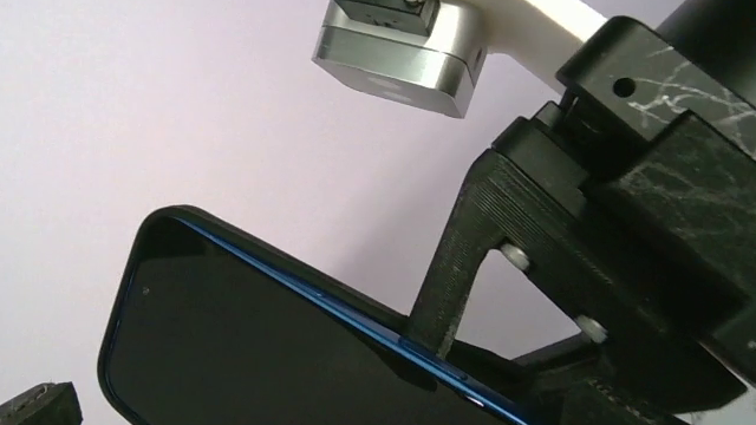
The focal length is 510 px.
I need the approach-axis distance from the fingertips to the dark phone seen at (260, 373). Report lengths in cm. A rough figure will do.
4

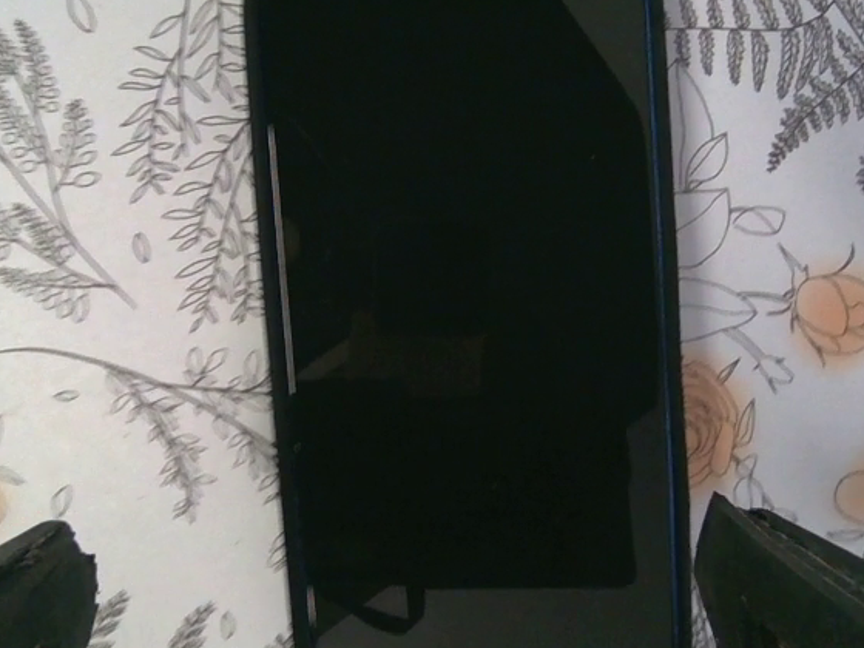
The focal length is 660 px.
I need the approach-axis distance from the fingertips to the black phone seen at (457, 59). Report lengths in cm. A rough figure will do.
6

